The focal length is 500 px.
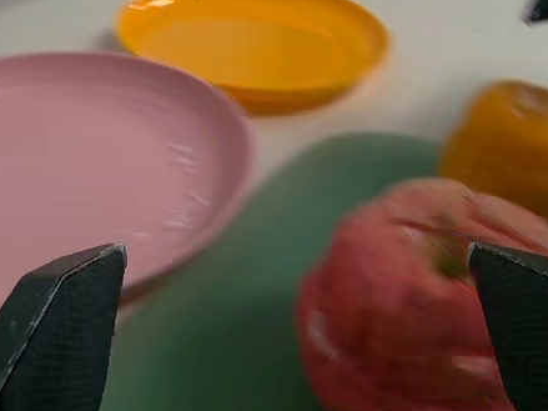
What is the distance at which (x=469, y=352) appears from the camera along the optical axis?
0.112 m

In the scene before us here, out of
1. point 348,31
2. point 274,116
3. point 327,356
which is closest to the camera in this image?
point 327,356

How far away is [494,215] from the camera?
134 millimetres

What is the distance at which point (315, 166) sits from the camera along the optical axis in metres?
0.266

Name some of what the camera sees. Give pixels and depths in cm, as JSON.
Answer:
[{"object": "apple", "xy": [427, 317], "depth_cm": 11.3}]

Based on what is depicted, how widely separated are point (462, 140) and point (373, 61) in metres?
0.149

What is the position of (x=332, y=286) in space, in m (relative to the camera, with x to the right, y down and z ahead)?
(0.015, 0.021, 0.127)

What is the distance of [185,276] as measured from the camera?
0.654ft

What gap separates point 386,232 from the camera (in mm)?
128

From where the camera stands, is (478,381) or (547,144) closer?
(478,381)

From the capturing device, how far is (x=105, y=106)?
0.943 feet

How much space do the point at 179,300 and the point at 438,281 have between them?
106 millimetres

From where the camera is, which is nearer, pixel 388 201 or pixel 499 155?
pixel 388 201

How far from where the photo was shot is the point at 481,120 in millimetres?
214

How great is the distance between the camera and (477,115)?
216mm

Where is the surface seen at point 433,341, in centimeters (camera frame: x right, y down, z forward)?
(3.6, 3.1, 11.2)

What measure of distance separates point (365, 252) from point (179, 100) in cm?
19.2

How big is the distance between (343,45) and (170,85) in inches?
6.39
